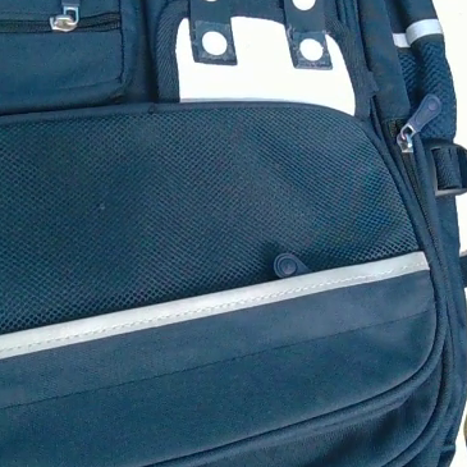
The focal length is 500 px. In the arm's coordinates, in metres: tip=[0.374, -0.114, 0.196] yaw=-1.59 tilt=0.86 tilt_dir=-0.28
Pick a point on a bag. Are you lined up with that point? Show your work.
Bag: at (154, 169)
Spot straight below the gripper: (137, 406)
Error right in the picture ≈ 0.000 m
Error up in the picture ≈ 0.102 m
Picture right, in the arm's axes = (cos(yaw), sin(yaw)) = (cos(-1.59), sin(-1.59)) = (-0.019, -1.000)
Picture up, in the arm's axes = (-sin(yaw), cos(yaw)) = (1.000, -0.019)
Move = error right * picture right + error up * picture up = 0.000 * (-0.019, -1.000) + 0.102 * (1.000, -0.019) = (0.102, -0.002) m
Target = tip + move = (0.374, -0.114) + (0.102, -0.002) = (0.476, -0.116) m
Distance to move = sqrt(0.102^2 + (-0.002)^2) = 0.102 m
Lined up (within 0.02 m)? 0.102 >= 0.02, so no
